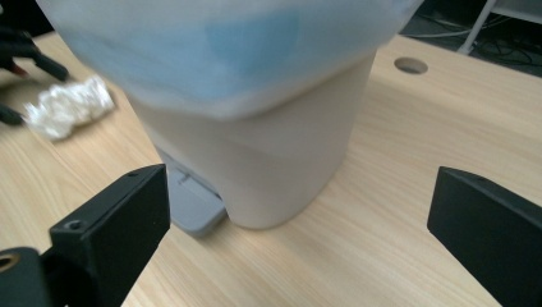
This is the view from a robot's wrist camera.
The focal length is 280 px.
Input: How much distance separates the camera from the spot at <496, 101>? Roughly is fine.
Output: 36 cm
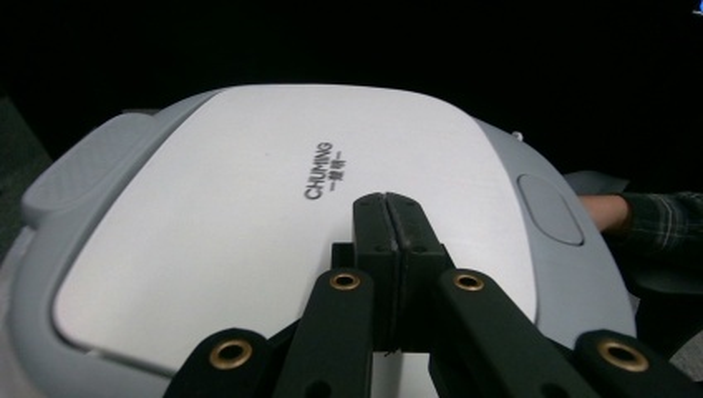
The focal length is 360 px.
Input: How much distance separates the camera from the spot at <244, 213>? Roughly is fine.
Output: 13 cm
